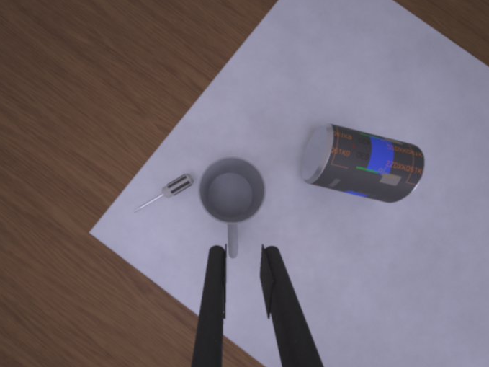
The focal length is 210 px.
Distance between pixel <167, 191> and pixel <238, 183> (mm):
92
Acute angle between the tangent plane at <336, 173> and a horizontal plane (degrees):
45
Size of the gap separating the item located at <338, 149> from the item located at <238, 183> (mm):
58
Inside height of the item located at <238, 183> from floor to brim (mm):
56
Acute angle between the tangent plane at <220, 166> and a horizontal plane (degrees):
85
